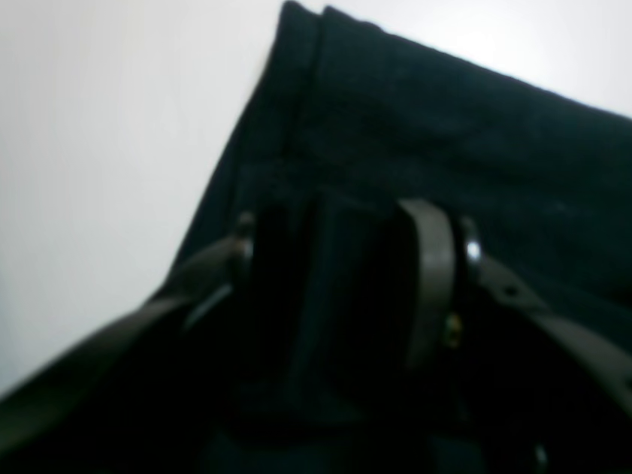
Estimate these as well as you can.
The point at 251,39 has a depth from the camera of 0.14 m.
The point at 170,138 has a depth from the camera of 0.14 m.
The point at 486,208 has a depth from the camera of 0.13 m.
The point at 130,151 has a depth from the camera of 0.14 m.
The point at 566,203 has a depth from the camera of 0.13 m.
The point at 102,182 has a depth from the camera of 0.14 m.
